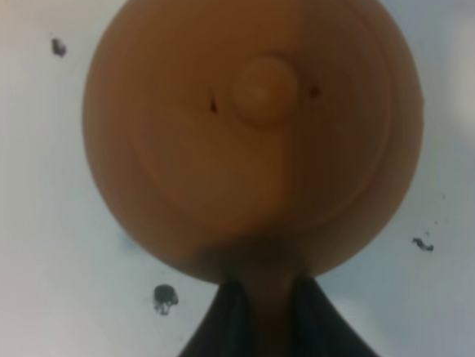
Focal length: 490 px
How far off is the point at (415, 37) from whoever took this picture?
8.4 in
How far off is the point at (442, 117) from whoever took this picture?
8.4 in
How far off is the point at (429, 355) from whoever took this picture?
8.1 in
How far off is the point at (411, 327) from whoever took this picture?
8.1 in
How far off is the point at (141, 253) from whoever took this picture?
7.8 in
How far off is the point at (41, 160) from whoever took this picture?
7.7 in
